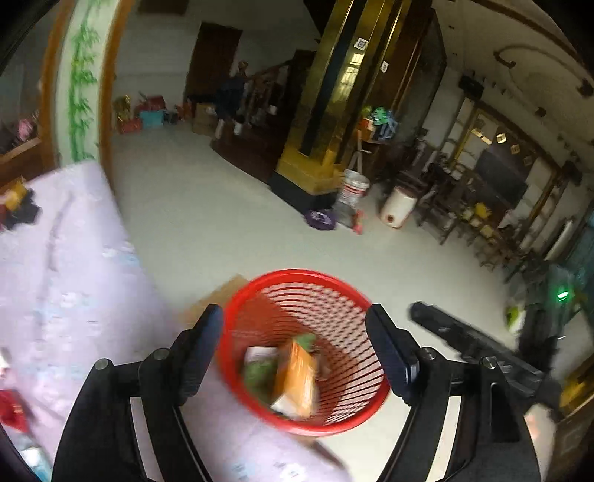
- Estimate the extra distance from the camera to the spot at (162, 135) compared with the orange box near (297, 377).
- Approx. 2.45 metres
- Along the viewing direction, how far away is the gold pillar near (334, 110)?
- Approx. 1.47 metres
- How far apart, point to point, are the spot at (400, 302) and the gold pillar near (334, 110)?
- Approx. 1.49 metres
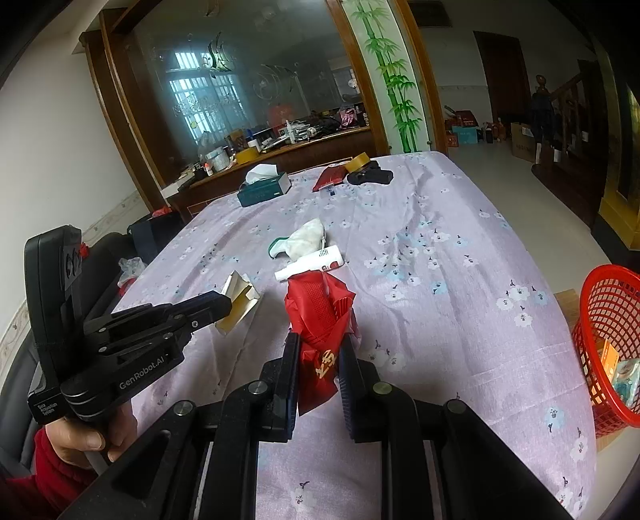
- Estimate the extra distance from the camera to the spot at (255, 323) compared with the red wrapper near (320, 320).
- Approx. 0.18 metres
- Along the viewing direction, how far away is the spot at (298, 260)?
- Approx. 0.34 metres
- How far apart, point to point, are the red wrapper near (320, 320) and the spot at (235, 379)?
- Approx. 0.18 metres
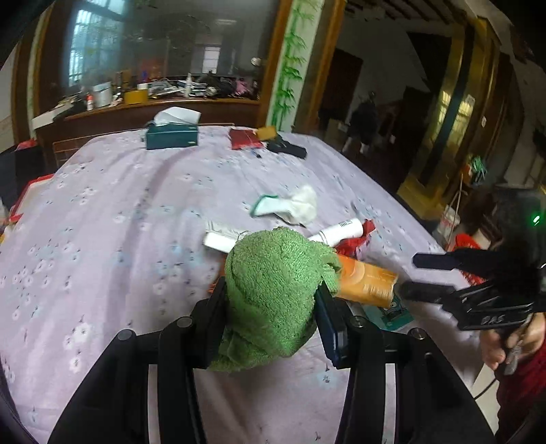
- Estimate the extra distance from the camera to the spot at (336, 88) compared with the spot at (193, 341).
- Approx. 3.83 metres
- Along the viewing direction, how far away is the crumpled rag near (273, 294)?
- Approx. 0.09 metres
- How far apart, point to point, are the crumpled rag near (273, 294) and the lilac flowered tablecloth near (113, 239)?
- Approx. 0.26 metres
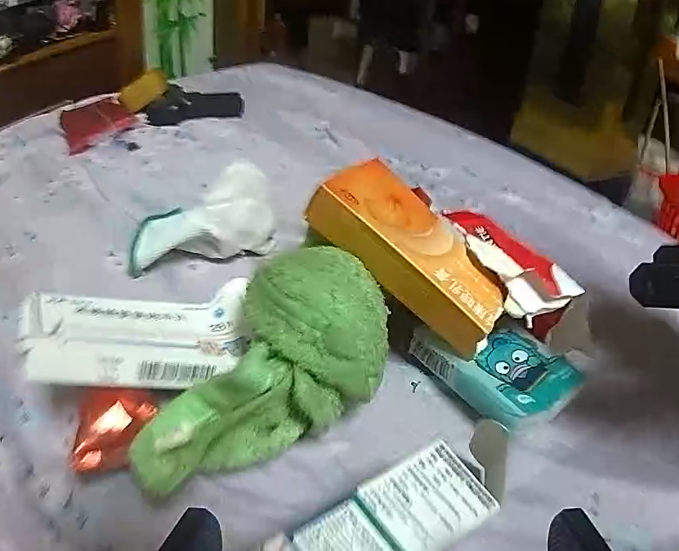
- Along the viewing direction, how far away is the red foil wrapper near (109, 430)?
- Approx. 0.18 metres
- How far apart, point to point, are the long white box near (121, 344) and the green towel near (301, 361)?
- Approx. 0.08 metres
